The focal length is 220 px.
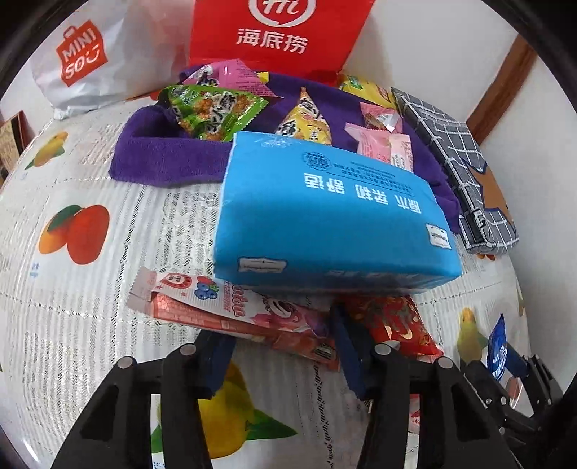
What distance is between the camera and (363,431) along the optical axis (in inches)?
3.93

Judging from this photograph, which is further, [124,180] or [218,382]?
[124,180]

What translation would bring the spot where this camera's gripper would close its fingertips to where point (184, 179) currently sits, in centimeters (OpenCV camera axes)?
(-7.5, -8.8, 1.8)

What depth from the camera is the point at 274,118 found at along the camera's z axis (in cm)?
22.7

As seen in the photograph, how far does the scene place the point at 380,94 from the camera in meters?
0.301

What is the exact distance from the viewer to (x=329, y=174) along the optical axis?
10.9 centimetres

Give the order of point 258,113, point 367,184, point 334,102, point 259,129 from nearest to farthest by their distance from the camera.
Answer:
1. point 367,184
2. point 258,113
3. point 259,129
4. point 334,102

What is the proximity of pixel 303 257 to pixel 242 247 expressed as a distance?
0.080ft

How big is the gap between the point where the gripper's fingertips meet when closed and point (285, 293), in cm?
1.3

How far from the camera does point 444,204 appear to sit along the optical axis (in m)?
0.186

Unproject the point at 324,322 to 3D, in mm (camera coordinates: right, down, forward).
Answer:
(22, 39, 116)

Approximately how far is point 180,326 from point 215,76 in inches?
8.52

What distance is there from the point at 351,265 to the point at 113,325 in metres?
0.138

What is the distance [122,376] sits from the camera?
55 mm

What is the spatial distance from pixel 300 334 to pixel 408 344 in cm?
6.8

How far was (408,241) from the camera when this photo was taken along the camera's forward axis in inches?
4.17

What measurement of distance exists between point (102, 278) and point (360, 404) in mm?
186

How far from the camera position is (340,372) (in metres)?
0.121

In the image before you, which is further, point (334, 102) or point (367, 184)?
point (334, 102)

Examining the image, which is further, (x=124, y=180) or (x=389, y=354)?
(x=124, y=180)

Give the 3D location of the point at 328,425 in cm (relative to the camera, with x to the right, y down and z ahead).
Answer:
(2.6, 10.5, 10.1)

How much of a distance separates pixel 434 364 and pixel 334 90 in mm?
343

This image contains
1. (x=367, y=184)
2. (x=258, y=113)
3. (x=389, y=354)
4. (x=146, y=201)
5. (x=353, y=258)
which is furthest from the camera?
(x=258, y=113)

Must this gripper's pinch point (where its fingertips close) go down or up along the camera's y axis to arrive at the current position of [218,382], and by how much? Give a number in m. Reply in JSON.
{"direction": "down", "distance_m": 0.017}

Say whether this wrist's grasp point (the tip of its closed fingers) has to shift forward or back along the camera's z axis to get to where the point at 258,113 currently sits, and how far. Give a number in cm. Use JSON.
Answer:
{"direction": "forward", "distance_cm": 3.6}

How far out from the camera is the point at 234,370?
0.108m

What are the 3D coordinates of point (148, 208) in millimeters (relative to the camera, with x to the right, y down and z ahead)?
(-101, -31, 140)
